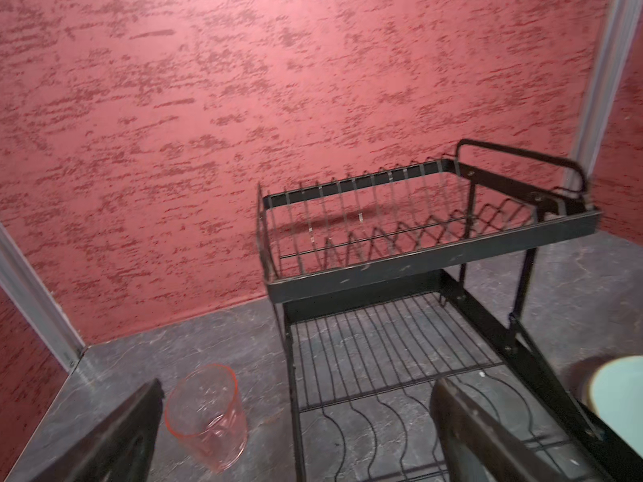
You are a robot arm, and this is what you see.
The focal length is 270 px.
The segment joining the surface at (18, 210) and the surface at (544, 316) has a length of 0.88 meters.
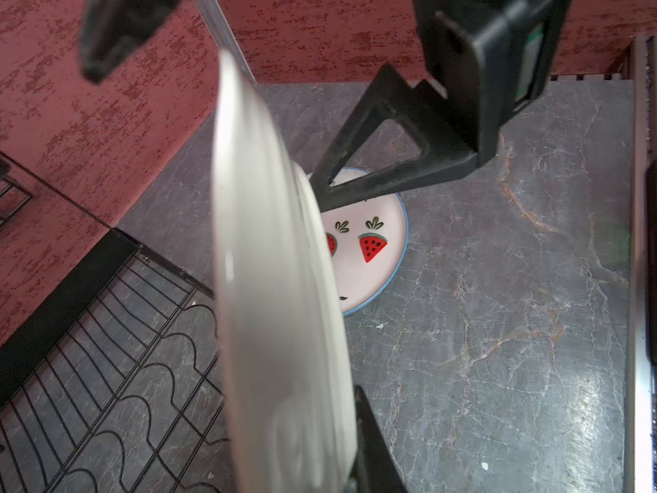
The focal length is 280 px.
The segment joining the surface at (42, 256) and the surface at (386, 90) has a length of 0.61 meters.
